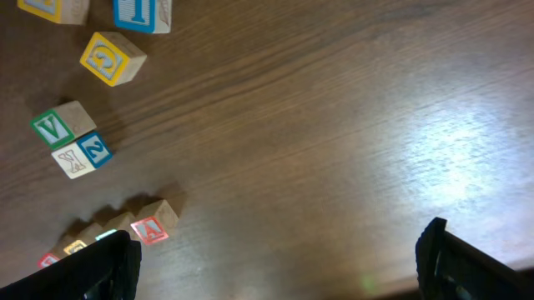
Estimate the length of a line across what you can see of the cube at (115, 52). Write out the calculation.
Actual size ≈ 3.9 cm
Opposite edges: (97, 76), (126, 39)
Size in the image = √((126 − 97)² + (76 − 39)²) = 47 px
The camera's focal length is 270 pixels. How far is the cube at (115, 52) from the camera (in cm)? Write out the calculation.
Distance = focal length × actual size / size in the image = 270 × 3.9 / 47 = 22.4 cm
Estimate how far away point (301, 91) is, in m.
0.24
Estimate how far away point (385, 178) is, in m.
0.27
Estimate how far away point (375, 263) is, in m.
0.32
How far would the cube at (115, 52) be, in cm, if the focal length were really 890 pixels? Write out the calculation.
Distance = focal length × actual size / size in the image = 890 × 3.9 / 47 = 73.9 cm
